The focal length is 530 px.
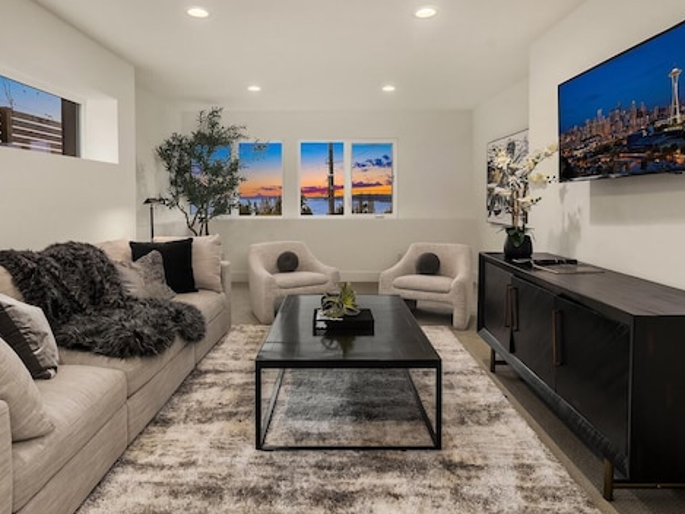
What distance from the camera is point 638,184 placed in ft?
9.65

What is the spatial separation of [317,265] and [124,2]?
3.19m

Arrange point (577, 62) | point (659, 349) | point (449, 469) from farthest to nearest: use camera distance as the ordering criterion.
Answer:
point (577, 62) → point (449, 469) → point (659, 349)

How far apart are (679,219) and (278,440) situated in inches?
86.5

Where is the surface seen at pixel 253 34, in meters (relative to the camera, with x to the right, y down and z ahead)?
(-0.70, -1.75, 4.22)

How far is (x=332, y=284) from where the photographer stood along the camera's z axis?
5.73m

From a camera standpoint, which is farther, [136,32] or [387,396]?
[136,32]

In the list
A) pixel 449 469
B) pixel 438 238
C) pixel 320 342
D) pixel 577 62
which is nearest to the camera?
pixel 449 469

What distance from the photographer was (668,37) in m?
2.47

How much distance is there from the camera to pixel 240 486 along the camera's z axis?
2138 mm

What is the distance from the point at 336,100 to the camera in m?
6.93

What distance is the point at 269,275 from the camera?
5321 millimetres

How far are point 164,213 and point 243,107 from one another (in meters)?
1.84

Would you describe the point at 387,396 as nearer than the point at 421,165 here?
Yes

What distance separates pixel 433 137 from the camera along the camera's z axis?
7.97 metres

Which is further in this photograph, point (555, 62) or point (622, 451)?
point (555, 62)

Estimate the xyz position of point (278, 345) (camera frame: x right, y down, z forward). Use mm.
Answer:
(-338, 464, 2787)

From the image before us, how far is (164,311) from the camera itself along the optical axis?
325 cm

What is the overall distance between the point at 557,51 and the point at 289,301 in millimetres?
2722

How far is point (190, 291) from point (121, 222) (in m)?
1.20

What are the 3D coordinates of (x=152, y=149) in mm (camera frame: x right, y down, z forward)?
(-2399, -1353, 6726)

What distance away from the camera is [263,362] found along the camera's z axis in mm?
2501

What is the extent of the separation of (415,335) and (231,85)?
4192 mm
